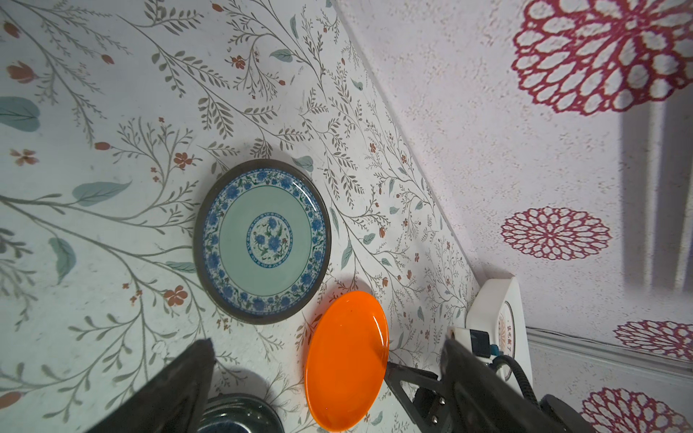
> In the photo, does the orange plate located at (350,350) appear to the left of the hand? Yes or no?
No.
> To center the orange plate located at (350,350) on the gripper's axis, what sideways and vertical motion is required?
3.5 cm to the right, then 20.5 cm down.
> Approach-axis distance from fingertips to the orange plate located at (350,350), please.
~14.7 cm.
